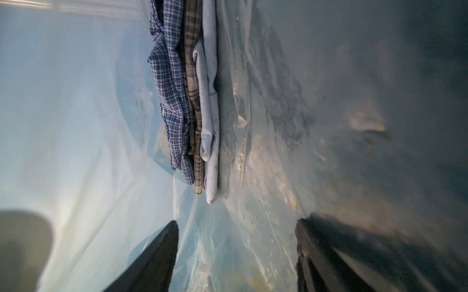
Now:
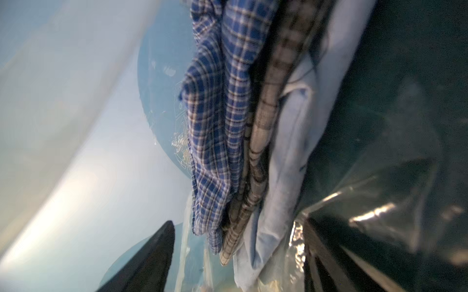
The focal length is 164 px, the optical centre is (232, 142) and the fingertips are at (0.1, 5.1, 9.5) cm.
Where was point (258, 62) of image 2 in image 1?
[180, 45]
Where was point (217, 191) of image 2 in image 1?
[177, 120]
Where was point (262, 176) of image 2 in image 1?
[199, 106]
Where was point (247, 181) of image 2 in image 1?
[193, 113]
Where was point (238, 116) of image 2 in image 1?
[177, 72]
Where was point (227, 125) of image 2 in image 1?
[173, 78]
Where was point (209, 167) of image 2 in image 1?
[169, 102]
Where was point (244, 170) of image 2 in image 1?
[189, 106]
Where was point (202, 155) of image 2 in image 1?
[164, 94]
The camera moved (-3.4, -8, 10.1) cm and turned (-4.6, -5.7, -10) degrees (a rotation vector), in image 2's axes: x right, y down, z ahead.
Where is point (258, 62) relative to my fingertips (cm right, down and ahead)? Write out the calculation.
In image 1: (180, 45)
Lens distortion: small, but non-square pixels can throw off triangulation
Depth: about 7.9 cm
Right of the camera: about 1.2 cm
Down from the camera: about -3.6 cm
From the fingertips = (right, down, depth) - fingertips = (1.2, -3.6, 7.9) - (0.1, 5.1, 9.5) = (1.1, -8.7, -1.6) cm
Is that point where the fingertips would close? no
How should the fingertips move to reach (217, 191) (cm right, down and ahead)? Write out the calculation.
In image 1: (177, 120)
Lens distortion: small, but non-square pixels can throw off triangulation
Depth: about 11.3 cm
Right of the camera: about -1.1 cm
Down from the camera: about 3.1 cm
From the fingertips = (right, down, depth) - fingertips = (-1.1, 3.1, 11.3) - (0.1, 5.1, 9.5) = (-1.2, -2.0, 1.8) cm
Is that point where the fingertips would close? no
